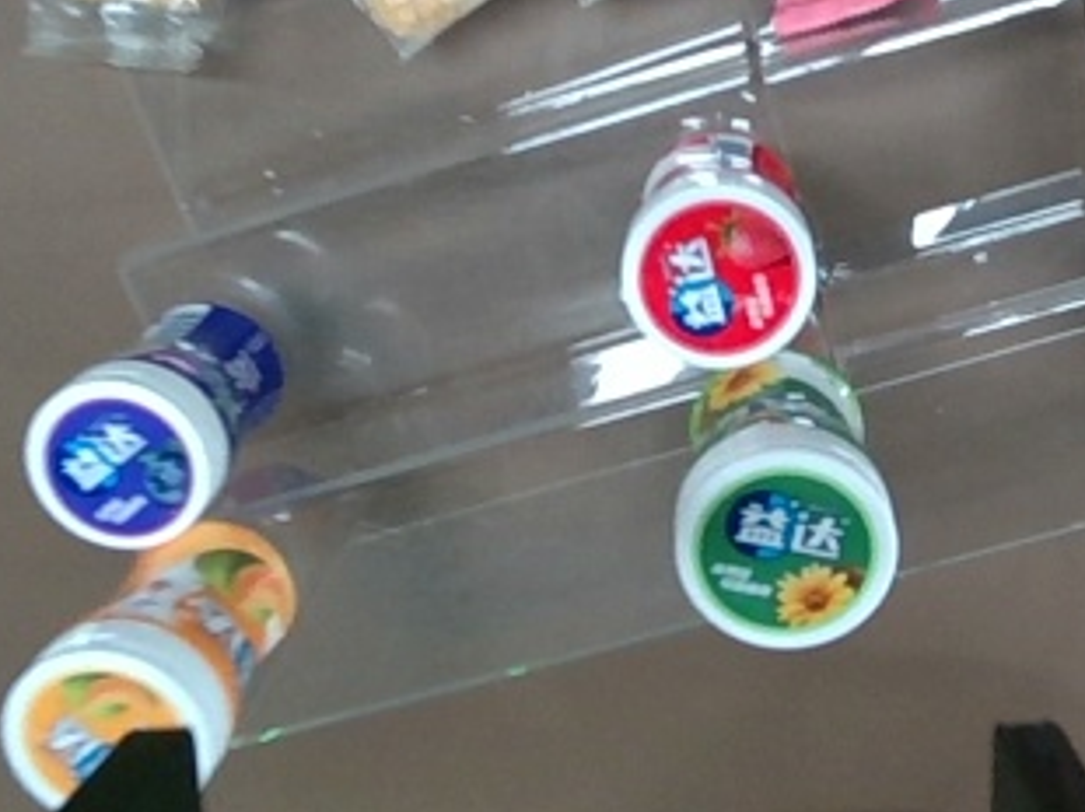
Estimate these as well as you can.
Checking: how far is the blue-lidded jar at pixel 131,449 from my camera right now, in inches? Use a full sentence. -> From where the picture was taken, the blue-lidded jar at pixel 131,449 is about 15.6 inches away.
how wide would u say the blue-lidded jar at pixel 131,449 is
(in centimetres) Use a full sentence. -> The span of the blue-lidded jar at pixel 131,449 from edge to edge is 5.0 centimetres.
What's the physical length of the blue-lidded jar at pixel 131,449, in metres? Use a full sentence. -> In the real world, the longest dimension of the blue-lidded jar at pixel 131,449 is about 0.093 metres.
